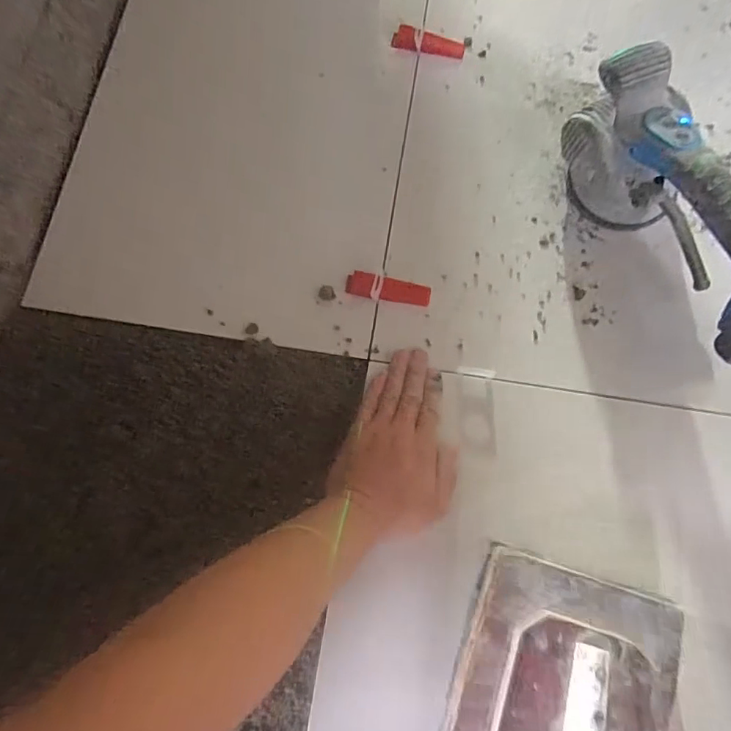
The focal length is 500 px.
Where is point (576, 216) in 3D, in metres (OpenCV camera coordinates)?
(0.226, -0.159, 0.537)

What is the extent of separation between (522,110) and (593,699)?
22.62 inches

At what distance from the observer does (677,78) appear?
23.10 inches

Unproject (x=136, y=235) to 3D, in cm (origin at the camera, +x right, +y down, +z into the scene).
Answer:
(-24.6, -14.0, 53.9)

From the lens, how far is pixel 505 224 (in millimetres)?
535

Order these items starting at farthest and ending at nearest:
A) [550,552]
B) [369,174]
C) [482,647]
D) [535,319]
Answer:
[369,174] > [535,319] > [550,552] > [482,647]

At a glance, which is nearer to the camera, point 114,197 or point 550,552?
point 550,552

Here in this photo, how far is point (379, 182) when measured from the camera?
56.1cm

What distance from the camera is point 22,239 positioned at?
1.686 ft

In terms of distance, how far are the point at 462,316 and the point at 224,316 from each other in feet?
0.80

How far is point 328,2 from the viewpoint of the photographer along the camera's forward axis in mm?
632

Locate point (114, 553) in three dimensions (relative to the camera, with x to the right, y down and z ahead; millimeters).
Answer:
(-217, 163, 435)

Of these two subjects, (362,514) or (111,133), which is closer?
(362,514)

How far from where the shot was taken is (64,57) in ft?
1.75

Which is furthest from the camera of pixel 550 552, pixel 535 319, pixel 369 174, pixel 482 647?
pixel 369 174

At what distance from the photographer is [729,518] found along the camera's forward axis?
454mm

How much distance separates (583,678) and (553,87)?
59.5cm

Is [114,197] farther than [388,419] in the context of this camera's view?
Yes

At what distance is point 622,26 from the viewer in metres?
0.60

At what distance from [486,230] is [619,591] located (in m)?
0.36

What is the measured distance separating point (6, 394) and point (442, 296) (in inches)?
17.54

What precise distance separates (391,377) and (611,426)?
21.3cm

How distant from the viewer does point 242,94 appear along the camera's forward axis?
23.97 inches
